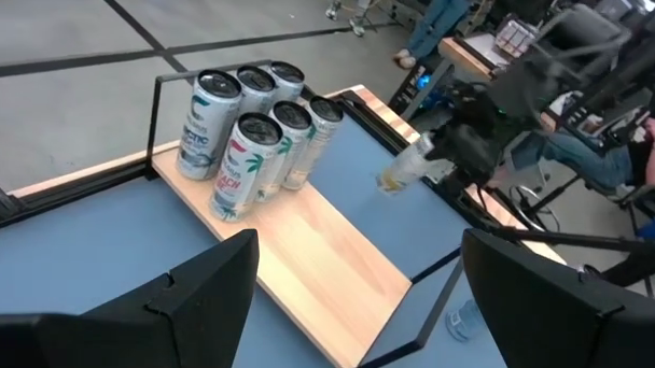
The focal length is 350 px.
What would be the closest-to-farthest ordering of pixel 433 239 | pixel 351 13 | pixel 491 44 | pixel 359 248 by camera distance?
pixel 359 248
pixel 433 239
pixel 491 44
pixel 351 13

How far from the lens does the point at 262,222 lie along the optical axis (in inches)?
20.17

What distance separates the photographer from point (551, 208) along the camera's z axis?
3.027 metres

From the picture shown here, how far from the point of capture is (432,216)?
77.9 cm

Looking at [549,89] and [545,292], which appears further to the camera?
[549,89]

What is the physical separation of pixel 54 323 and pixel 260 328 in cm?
44.6

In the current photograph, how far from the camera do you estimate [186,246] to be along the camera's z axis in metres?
0.474

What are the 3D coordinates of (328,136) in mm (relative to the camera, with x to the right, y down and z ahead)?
(1, -67, 491)

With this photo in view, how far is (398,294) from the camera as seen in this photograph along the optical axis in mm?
536

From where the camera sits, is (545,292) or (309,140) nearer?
(545,292)

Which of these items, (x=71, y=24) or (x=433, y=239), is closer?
(x=433, y=239)

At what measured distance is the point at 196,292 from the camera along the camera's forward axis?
6.7 centimetres

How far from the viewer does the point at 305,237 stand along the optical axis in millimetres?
529

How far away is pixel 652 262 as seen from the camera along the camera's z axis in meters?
0.692

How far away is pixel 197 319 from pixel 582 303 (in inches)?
2.83

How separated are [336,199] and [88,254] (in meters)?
0.403

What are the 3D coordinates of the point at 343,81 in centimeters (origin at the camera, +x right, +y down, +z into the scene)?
(12.3, -81.3, 276.0)

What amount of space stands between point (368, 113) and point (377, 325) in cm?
60.7

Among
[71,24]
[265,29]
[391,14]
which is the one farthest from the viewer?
[391,14]

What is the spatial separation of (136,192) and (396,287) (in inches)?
16.21

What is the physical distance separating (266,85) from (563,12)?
1.274 ft

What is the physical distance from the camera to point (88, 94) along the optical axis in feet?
5.069

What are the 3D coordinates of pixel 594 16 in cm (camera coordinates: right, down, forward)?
(32.8, -20.6, 42.4)
